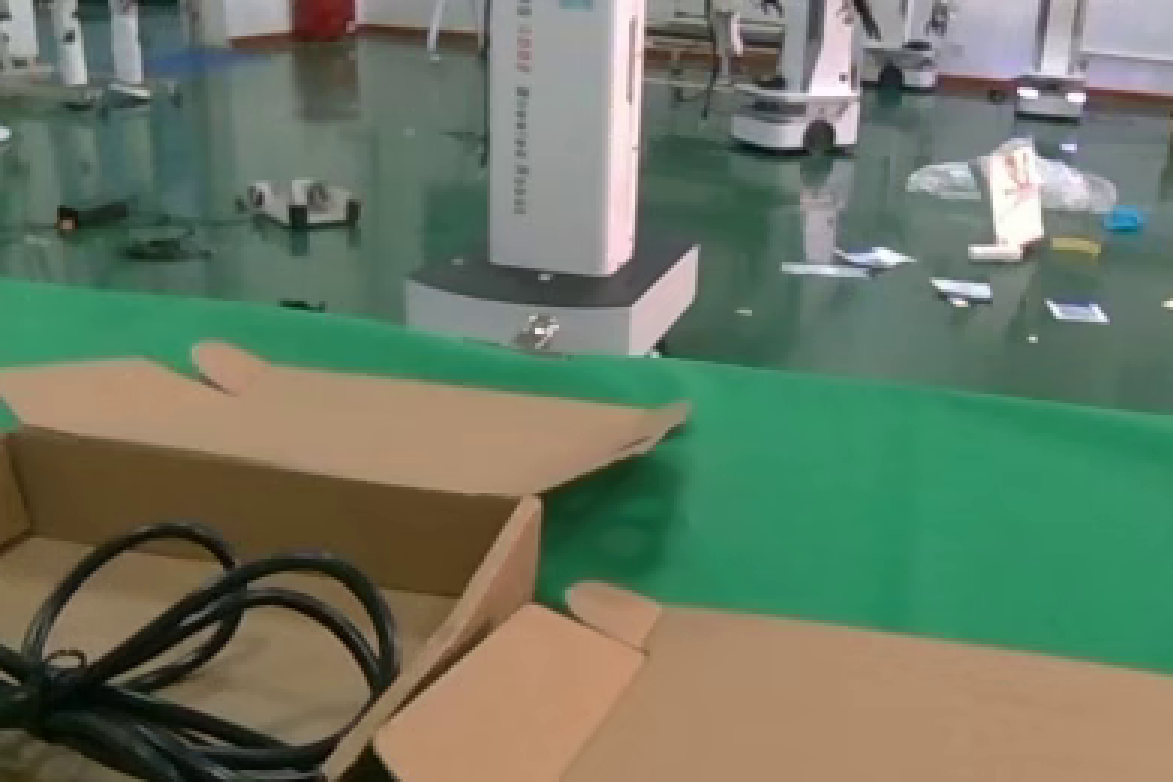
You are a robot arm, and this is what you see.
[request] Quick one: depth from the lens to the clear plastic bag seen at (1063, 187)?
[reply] It's about 488.0 cm away.
